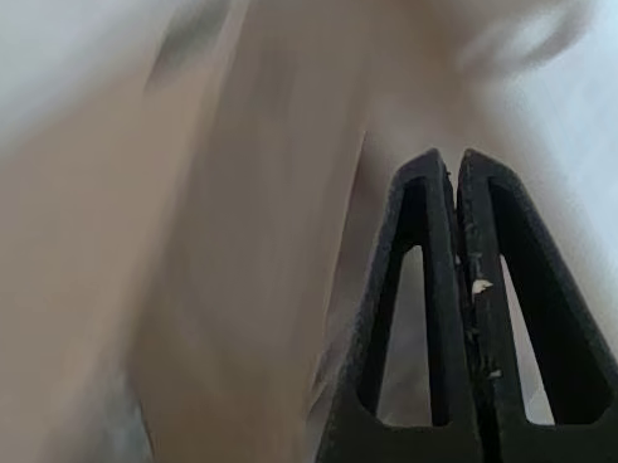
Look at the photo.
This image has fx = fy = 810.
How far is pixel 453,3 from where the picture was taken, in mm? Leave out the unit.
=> 348
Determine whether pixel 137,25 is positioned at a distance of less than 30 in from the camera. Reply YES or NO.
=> YES
